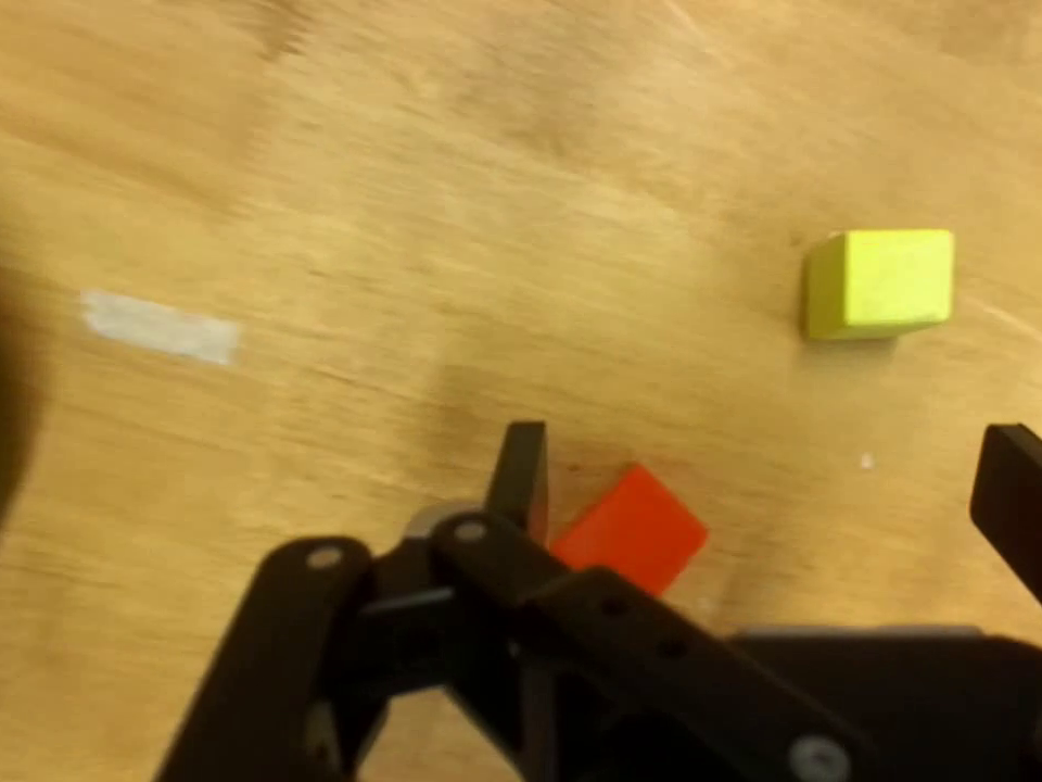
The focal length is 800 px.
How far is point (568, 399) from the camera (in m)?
0.25
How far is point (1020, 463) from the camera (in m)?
0.14
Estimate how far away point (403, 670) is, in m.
0.11
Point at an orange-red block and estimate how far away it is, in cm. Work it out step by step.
Position in the image: (643, 530)
Opposite edges: (594, 504), (672, 582)
Apparent span = √((672 − 594)² + (582 − 504)²) = 110 px
Actual span ≈ 3.4 cm
Depth = focal length × actual span ÷ apparent span = 800 × 3.4 ÷ 110 = 24.7 cm
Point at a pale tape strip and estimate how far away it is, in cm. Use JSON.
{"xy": [159, 327], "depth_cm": 22.6}
